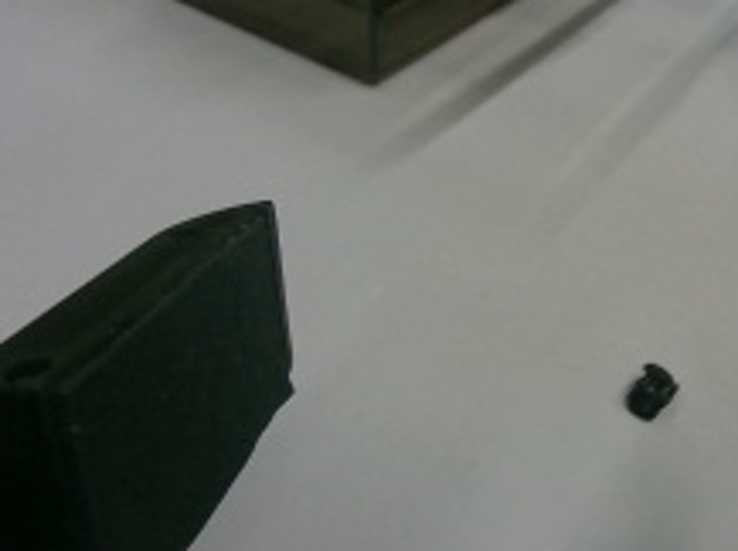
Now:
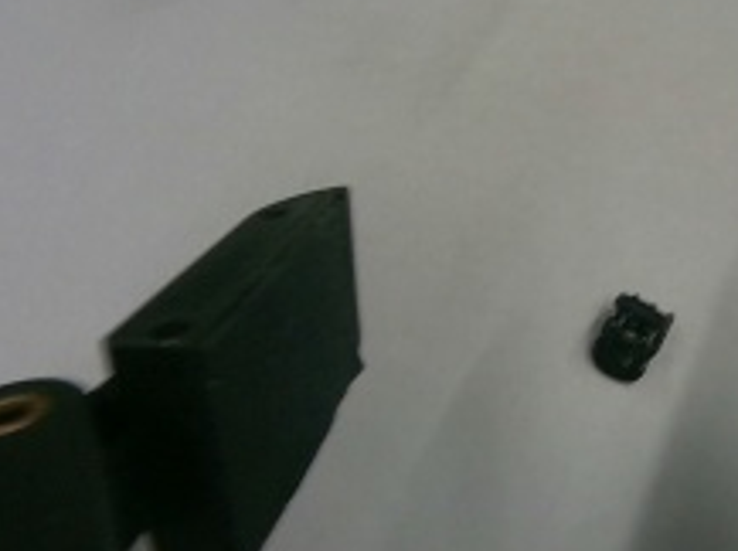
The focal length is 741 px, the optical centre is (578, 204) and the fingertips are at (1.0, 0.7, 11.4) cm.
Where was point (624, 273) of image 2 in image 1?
[653, 353]
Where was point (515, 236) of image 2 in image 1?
[584, 327]
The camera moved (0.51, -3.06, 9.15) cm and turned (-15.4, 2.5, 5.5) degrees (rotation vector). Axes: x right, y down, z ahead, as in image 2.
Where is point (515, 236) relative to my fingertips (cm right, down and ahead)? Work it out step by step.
Same point in image 1: (584, 327)
Lens distortion: small
Corrected for the turn = (584, 327) rotated by (15.4, -2.5, -5.5) degrees = (554, 127)
Shift in y = 127 − 236 = -109 px
Pixels from centre = 127 − 204 = -77 px
Depth = (focal length × move down − pixels from centre × move ahead) / shift = (741 × (-3.06) − (-77) × 9.15) / (-109) = (-2267.46 − (-704.55)) / (-109) = -1562.91 / (-109) = 14.3 cm
Right of the camera = (x − centre x) × depth / focal length = (515 − 578) × 14.3 / 741 = -1.2 cm
Down from the camera = (y − centre y) × depth / focal length = (236 − 204) × 14.3 / 741 = 0.6 cm
From the fingertips = (right, down, depth) − fingertips = (-1.2, 0.6, 14.3) − (1.0, 0.7, 11.4) = (-2.2, -0.1, 2.9) cm
If I closed now, would that point be between the fingertips? no
